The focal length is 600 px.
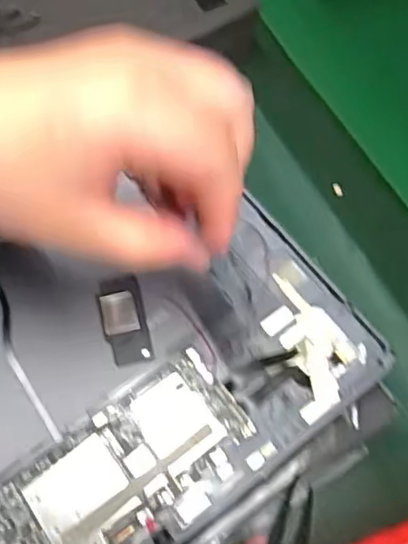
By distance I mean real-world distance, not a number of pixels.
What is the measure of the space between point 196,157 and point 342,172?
0.691 feet

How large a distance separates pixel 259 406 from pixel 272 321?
1.52 inches

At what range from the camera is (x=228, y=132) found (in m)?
0.188

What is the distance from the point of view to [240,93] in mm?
197

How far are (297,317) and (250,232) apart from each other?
0.047 meters

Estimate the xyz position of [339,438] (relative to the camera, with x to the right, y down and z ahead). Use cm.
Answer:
(5.6, 7.0, 27.7)

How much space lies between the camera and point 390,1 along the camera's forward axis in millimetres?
424

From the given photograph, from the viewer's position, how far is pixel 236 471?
0.872 feet

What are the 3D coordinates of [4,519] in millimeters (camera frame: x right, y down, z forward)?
(-83, 102, 249)

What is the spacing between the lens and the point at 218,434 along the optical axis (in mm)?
268

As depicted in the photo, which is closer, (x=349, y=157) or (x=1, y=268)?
(x=1, y=268)

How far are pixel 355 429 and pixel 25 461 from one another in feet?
0.467

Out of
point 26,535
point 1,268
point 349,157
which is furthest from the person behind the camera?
point 349,157

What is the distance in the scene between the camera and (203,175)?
18.6 cm

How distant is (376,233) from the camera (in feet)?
1.199

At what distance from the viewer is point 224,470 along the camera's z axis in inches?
10.44

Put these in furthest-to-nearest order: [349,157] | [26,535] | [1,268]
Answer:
[349,157]
[1,268]
[26,535]

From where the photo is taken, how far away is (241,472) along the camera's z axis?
0.872 ft

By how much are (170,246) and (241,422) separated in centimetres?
10.0

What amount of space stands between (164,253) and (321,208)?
0.180 meters

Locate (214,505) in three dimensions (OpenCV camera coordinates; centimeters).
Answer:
(0.2, 9.5, 26.0)
